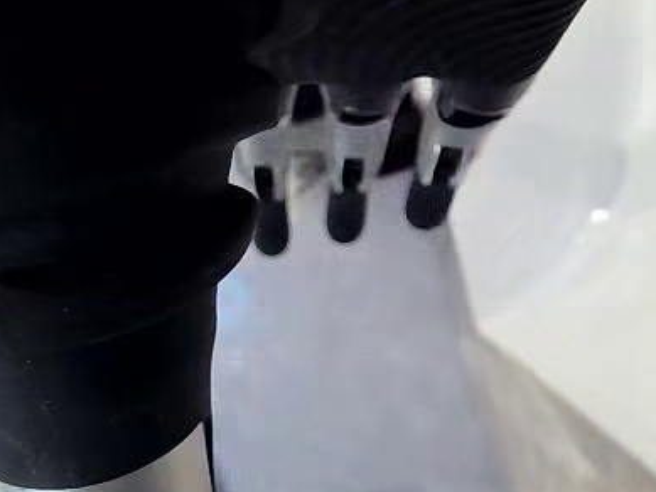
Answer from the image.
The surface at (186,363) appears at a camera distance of 2.7 inches.
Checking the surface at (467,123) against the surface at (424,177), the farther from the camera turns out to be the surface at (424,177).
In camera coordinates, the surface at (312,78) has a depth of 3.3 inches.
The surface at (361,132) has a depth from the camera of 4.8 inches.
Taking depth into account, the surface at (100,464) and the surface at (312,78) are 2.6 inches apart.
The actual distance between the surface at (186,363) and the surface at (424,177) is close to 3.9 inches.
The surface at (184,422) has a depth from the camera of 2.8 inches.
